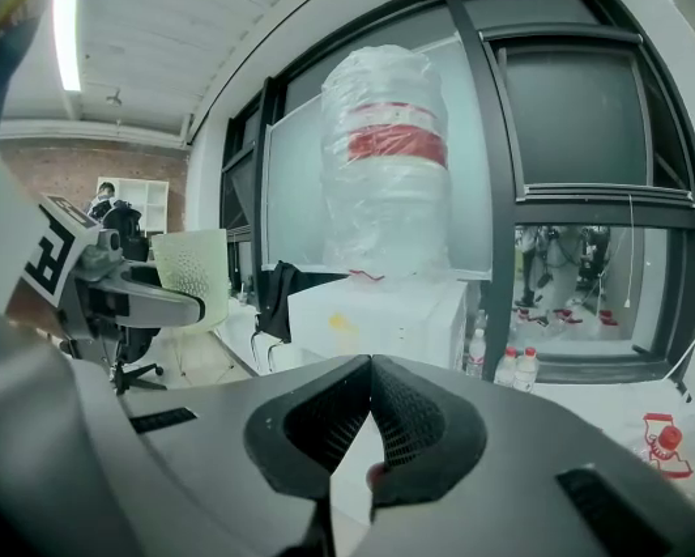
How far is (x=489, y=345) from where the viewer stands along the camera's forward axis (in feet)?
2.063

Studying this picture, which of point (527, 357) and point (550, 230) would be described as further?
point (550, 230)

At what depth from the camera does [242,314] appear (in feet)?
5.301

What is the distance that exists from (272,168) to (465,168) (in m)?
1.470

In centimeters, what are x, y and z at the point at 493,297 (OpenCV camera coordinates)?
(52.4, 7.9, 60.6)

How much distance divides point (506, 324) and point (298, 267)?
1.232 metres

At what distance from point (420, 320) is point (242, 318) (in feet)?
5.310

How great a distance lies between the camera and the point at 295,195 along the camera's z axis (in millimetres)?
1304

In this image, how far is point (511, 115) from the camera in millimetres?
433

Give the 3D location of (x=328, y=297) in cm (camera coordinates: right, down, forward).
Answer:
(-3.2, 3.2, 33.5)

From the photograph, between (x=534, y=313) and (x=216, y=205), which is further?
(x=216, y=205)

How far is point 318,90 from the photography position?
1.129 meters

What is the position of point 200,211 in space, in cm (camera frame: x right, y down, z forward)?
(-170.9, -72.7, 195.8)

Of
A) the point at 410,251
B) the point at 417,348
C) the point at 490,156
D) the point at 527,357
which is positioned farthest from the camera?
the point at 490,156

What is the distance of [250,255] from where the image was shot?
78.47 inches

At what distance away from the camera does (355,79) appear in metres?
0.244

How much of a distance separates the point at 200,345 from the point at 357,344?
225.4 cm

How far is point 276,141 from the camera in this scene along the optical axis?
1.413 m

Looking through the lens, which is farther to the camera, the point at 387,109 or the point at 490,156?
the point at 490,156

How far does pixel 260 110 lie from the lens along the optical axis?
1397 mm

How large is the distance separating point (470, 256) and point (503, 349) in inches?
15.19

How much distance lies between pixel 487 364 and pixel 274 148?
200.2 cm

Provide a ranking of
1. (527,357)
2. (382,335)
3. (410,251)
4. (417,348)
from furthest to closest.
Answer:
1. (527,357)
2. (410,251)
3. (382,335)
4. (417,348)
